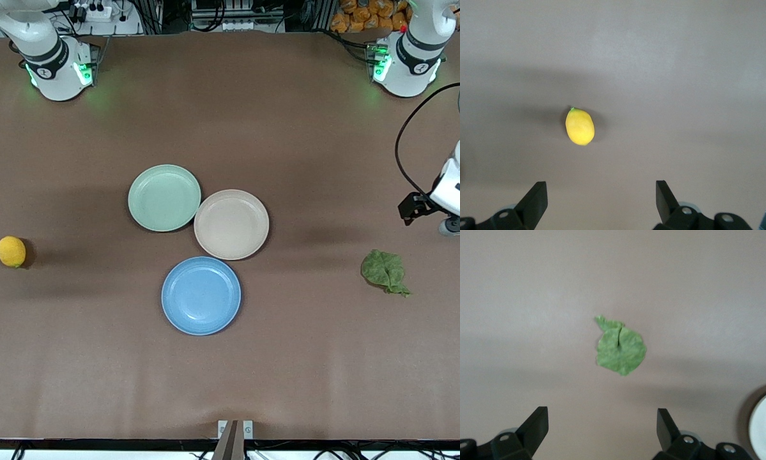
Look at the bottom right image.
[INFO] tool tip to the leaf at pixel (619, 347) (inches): 9.9
